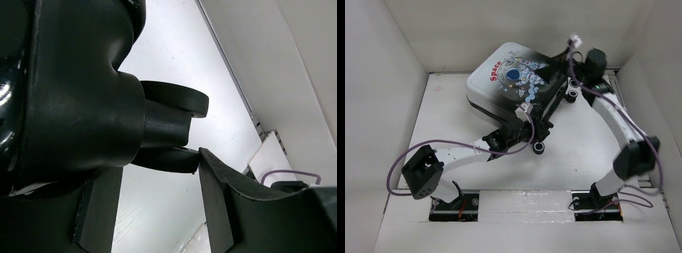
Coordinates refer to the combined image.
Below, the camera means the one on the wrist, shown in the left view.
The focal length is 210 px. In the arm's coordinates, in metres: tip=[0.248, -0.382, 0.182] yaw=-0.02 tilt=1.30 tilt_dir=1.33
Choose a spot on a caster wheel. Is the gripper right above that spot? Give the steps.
Caster wheel: at (176, 100)
Spot straight below the gripper: (162, 149)
Gap right in the image ≈ -0.012 m (as if seen from straight overhead; perspective puts the point's pixel right of the landing spot)
Gap up in the image ≈ 0.024 m
Image right, in the arm's axes = (cos(yaw), sin(yaw)) = (cos(-0.02), sin(-0.02)) = (1.000, -0.020)
Image up, in the arm's axes = (-sin(yaw), cos(yaw)) = (0.020, 1.000)
Move = gap right × image right + gap up × image up = -0.012 × (1.000, -0.020) + 0.024 × (0.020, 1.000) = (-0.012, 0.024) m
Goal = tip + move = (0.248, -0.382) + (-0.012, 0.024) = (0.236, -0.358) m
Distance to move = √((-0.012)² + 0.024²) = 0.027 m
Lined up (within 0.02 m)? 0.027 ≥ 0.02, so no
